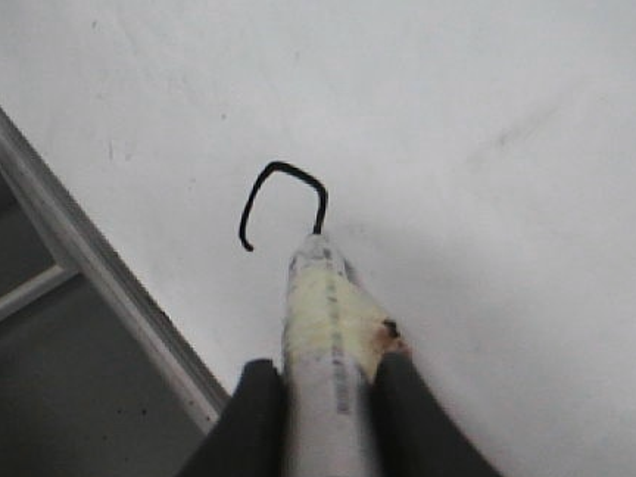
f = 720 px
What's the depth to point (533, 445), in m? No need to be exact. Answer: About 0.18 m
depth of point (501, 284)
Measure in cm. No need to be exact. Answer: About 17 cm
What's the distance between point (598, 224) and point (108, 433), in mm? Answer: About 1094 mm
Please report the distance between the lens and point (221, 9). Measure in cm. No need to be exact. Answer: About 22 cm
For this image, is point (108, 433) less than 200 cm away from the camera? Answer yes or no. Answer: Yes
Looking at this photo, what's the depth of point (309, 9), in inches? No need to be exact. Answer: About 8 in
